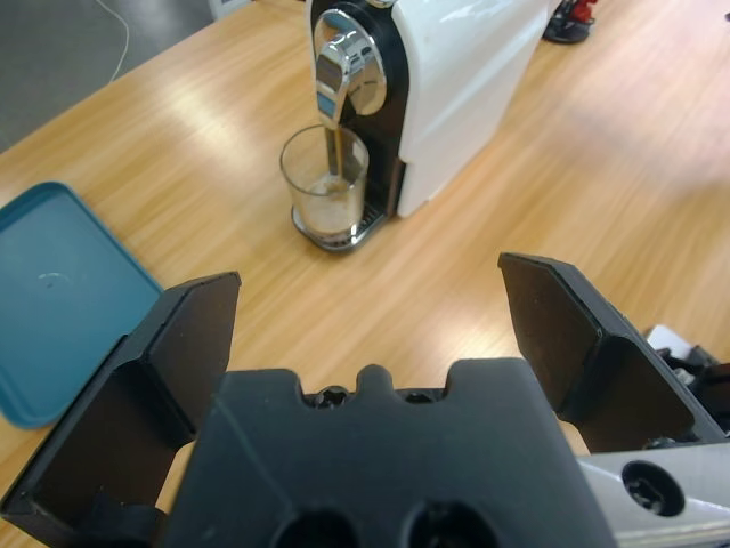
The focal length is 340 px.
How far does the camera sit from the small dark drip tray at (x=339, y=243)? [millimeters] Around 346 millimetres.
If you stretched a string from the small dark drip tray at (x=339, y=243) straight to pixel (x=42, y=121), how long would it be? [millimeters] Around 1832 millimetres.
Could you figure out which of the chrome spout at (x=338, y=71) and pixel (x=615, y=56) is farther away? Pixel (x=615, y=56).
What's the depth of pixel (x=42, y=121) in this frame? [millimeters] Around 1375 millimetres.
